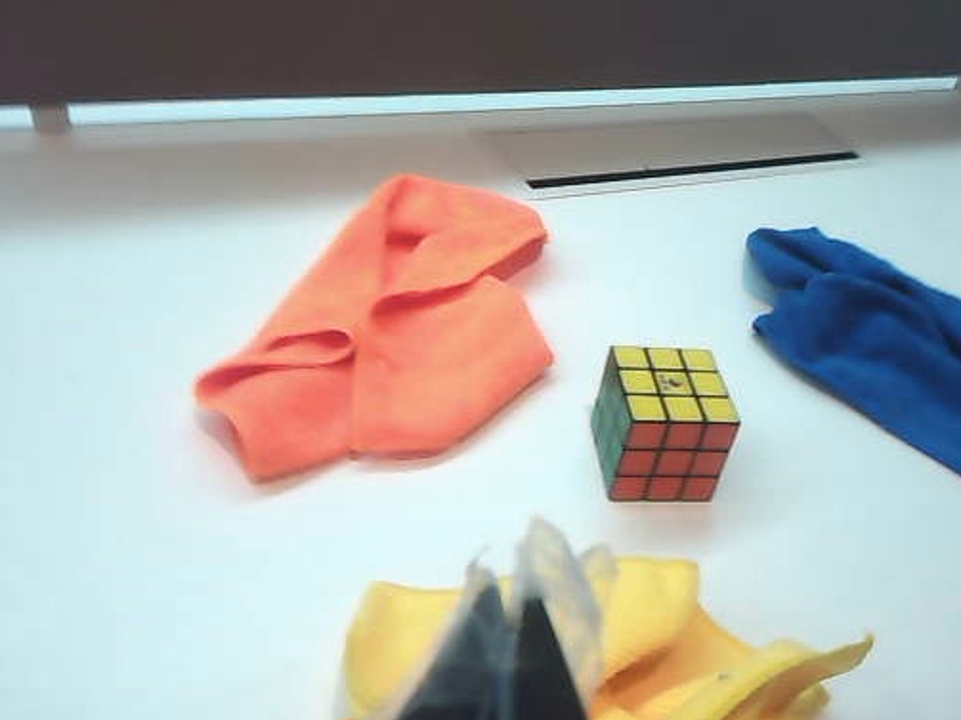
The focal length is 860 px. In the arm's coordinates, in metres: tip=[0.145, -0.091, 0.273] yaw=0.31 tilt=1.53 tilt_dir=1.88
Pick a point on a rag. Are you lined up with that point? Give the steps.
Rag: at (690, 657)
Spot straight below the gripper: below the image
Offset right in the image ≈ 0.083 m
Offset up in the image ≈ 0.174 m
Image right, in the arm's axes = (cos(yaw), sin(yaw)) = (cos(0.31), sin(0.31)) = (0.952, 0.305)
Image up, in the arm's axes = (-sin(yaw), cos(yaw)) = (-0.305, 0.952)
Move = offset right · image right + offset up · image up = 0.083 · (0.952, 0.305) + 0.174 · (-0.305, 0.952) = (0.026, 0.191) m
New position = tip + move = (0.145, -0.091) + (0.026, 0.191) = (0.171, 0.100) m
Distance to move = √(0.026² + 0.191²) = 0.193 m
Lined up (within 0.02 m)? 0.193 ≥ 0.02, so no
